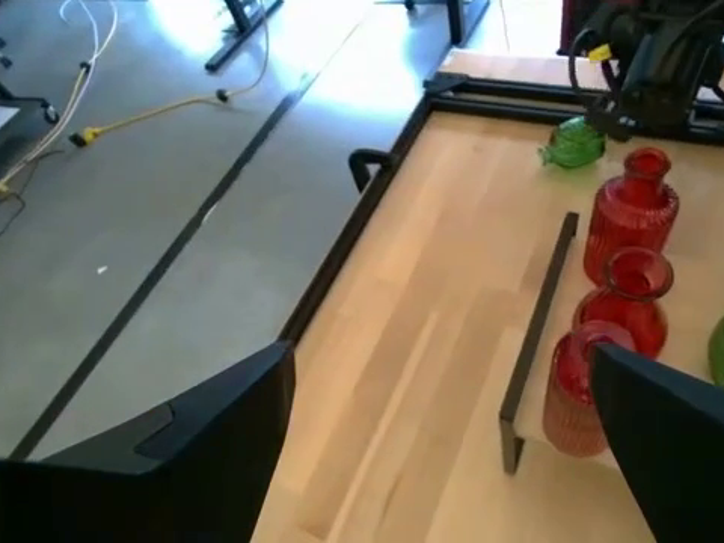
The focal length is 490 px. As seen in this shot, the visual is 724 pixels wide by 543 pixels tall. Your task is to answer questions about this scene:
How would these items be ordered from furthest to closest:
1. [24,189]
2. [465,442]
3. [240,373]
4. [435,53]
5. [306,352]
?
[24,189]
[435,53]
[306,352]
[465,442]
[240,373]

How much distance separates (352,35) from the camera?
2.758 metres

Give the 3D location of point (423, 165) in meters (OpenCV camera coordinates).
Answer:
(0.098, -0.169, 0.773)

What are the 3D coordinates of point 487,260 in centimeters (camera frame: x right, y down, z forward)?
(16.8, -1.5, 64.0)

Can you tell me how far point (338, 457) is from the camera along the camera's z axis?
0.541 m

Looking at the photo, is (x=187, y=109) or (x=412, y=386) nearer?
(x=412, y=386)

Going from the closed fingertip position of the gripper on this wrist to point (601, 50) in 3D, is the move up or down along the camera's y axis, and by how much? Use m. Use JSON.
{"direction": "up", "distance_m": 0.254}

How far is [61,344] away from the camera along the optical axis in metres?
1.979

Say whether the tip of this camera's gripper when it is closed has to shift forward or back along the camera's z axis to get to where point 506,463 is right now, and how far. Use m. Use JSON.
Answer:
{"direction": "forward", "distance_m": 0.353}

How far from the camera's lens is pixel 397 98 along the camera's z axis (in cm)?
231.8

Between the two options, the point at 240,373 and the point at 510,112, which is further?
the point at 510,112

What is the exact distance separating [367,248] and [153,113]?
99.65 inches

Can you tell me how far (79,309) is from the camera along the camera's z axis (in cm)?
206.2

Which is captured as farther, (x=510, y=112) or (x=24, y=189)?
(x=24, y=189)

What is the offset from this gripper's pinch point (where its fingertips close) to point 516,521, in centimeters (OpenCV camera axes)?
(13.2, 22.2, 35.0)

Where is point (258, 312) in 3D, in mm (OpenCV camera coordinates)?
(-373, 151, 1805)

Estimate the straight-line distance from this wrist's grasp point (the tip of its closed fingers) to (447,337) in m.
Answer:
0.494

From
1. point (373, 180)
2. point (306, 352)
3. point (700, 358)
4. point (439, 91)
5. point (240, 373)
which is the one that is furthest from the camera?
point (439, 91)

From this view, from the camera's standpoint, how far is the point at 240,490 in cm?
8.0

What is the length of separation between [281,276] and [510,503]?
1486 mm

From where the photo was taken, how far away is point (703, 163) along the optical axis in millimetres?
636

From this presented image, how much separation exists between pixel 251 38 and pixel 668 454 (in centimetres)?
334.6

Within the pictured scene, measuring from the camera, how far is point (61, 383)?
1865 millimetres

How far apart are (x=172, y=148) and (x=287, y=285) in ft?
3.930

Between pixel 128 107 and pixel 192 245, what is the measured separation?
1.302 m

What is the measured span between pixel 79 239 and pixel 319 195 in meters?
1.160

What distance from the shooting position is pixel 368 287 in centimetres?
66.2
